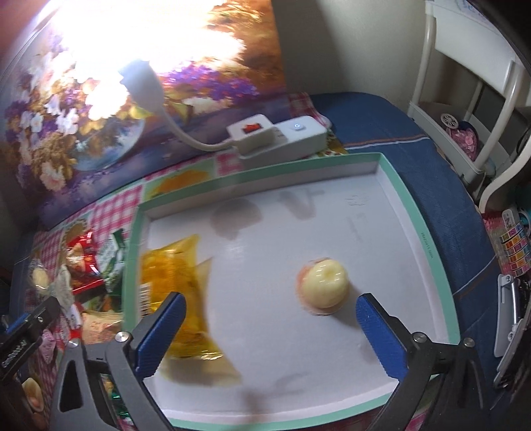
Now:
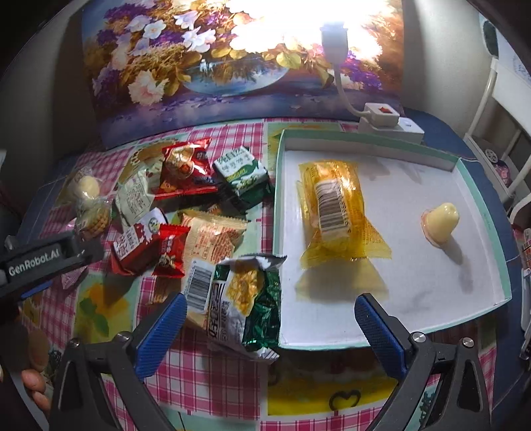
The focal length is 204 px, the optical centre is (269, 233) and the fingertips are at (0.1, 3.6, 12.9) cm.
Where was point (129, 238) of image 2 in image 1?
[66, 329]
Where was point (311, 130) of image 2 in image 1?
[162, 196]
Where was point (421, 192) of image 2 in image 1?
[310, 229]
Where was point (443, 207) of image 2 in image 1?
[316, 271]
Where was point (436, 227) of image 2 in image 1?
[311, 297]
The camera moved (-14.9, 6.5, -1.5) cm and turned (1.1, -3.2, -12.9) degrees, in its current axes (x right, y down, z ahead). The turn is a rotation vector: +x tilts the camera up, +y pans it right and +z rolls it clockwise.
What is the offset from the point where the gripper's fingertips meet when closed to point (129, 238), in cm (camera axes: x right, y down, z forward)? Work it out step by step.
In image 1: (66, 329)
Lens distortion: too large to triangulate
Depth ≈ 17.4 cm
Right of the camera ≈ -14.3 cm
Down from the camera ≈ 0.5 cm
From the fingertips = (right, down, depth) - fingertips = (-14.3, 0.5, 17.4) - (0.1, 3.6, 12.9) = (-14.4, -3.1, 4.5) cm
If I closed now, would that point be between the fingertips? no
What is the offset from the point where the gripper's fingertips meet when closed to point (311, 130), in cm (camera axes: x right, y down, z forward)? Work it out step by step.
In image 1: (162, 196)
Lens distortion: too large to triangulate
Depth ≈ 22.7 cm
Right of the camera ≈ 5.3 cm
Down from the camera ≈ -12.8 cm
From the fingertips = (right, down, depth) - fingertips = (5.3, -12.8, 22.7) - (0.1, 3.6, 12.9) = (5.2, -16.4, 9.8) cm
If I closed now, would that point be between the fingertips? no
